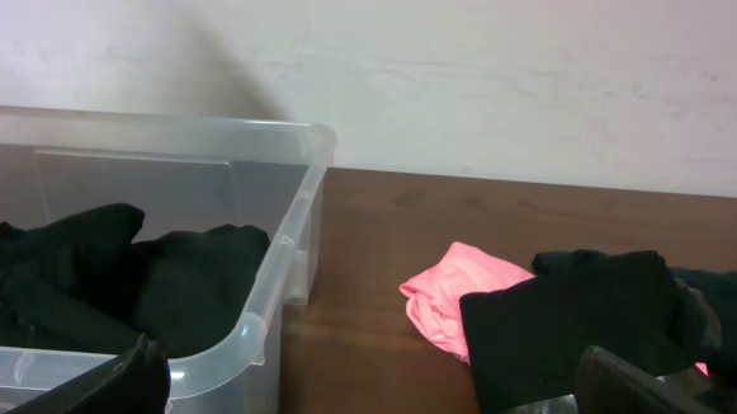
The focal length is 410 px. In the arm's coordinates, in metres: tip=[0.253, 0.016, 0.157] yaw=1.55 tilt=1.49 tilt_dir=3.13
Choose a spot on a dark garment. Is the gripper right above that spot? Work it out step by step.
Dark garment: pixel (608, 304)
Where the gripper would land: below the picture
Error right in the picture ≈ 0.136 m
Error up in the picture ≈ 0.124 m
Picture right, in the arm's axes = (cos(yaw), sin(yaw)) = (cos(1.55), sin(1.55)) = (0.021, 1.000)
Picture up, in the arm's axes = (-sin(yaw), cos(yaw)) = (-1.000, 0.021)
Move = error right · picture right + error up · picture up = 0.136 · (0.021, 1.000) + 0.124 · (-1.000, 0.021) = (-0.121, 0.139) m
Target = tip + move = (0.253, 0.016) + (-0.121, 0.139) = (0.132, 0.155) m
Length of the move = √((-0.121)² + 0.139²) = 0.184 m
Lined up (within 0.02 m)? 0.184 ≥ 0.02, so no
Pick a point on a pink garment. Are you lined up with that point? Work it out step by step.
Pink garment: pixel (469, 272)
Where the gripper would land: below the picture
Error right in the picture ≈ 0.080 m
Error up in the picture ≈ 0.223 m
Picture right, in the arm's axes = (cos(yaw), sin(yaw)) = (cos(1.55), sin(1.55)) = (0.021, 1.000)
Picture up, in the arm's axes = (-sin(yaw), cos(yaw)) = (-1.000, 0.021)
Move = error right · picture right + error up · picture up = 0.080 · (0.021, 1.000) + 0.223 · (-1.000, 0.021) = (-0.221, 0.085) m
Target = tip + move = (0.253, 0.016) + (-0.221, 0.085) = (0.032, 0.101) m
Length of the move = √((-0.221)² + 0.085²) = 0.237 m
Lined up (within 0.02 m)? 0.237 ≥ 0.02, so no
